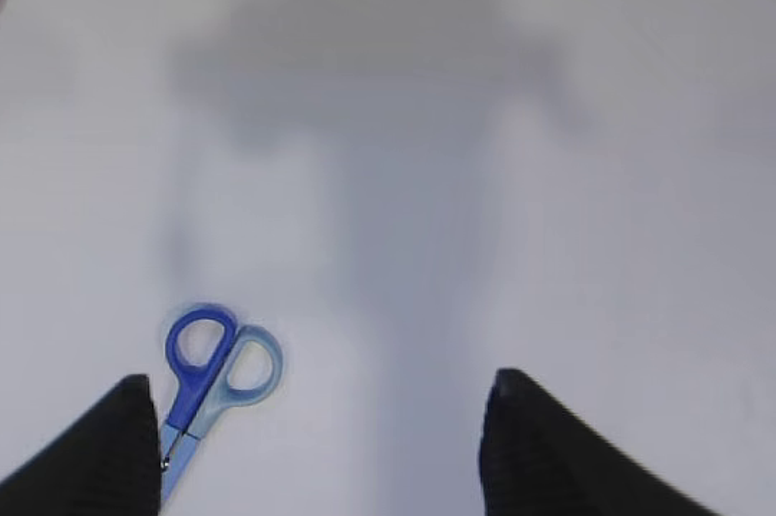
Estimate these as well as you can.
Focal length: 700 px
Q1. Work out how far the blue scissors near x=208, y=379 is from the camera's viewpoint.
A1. 31.5 cm

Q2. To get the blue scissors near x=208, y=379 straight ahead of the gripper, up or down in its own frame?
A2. down

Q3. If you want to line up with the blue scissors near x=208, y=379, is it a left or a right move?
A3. left

